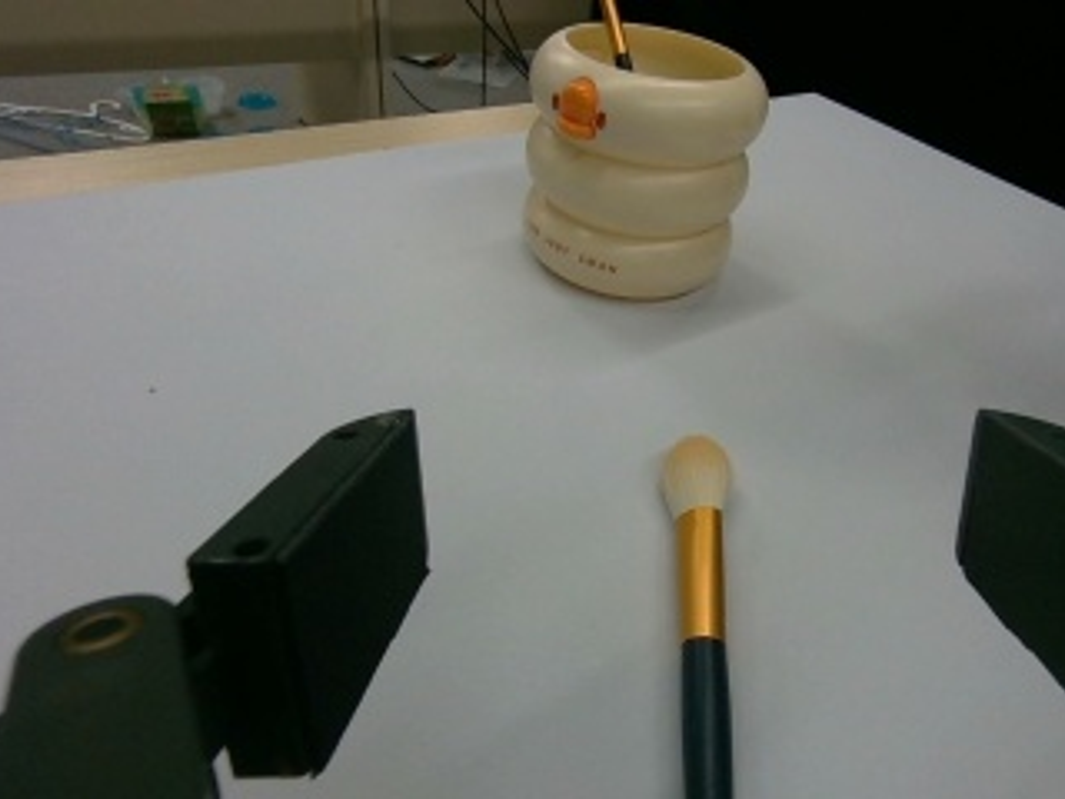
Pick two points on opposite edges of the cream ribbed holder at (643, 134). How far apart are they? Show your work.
Real size ≈ 9.6 cm
Opposite edges: (526, 156), (746, 166)
Apparent size = √((746 − 526)² + (166 − 156)²) = 220 px
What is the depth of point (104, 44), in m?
1.265
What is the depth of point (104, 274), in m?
0.295
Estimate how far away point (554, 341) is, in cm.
30.8
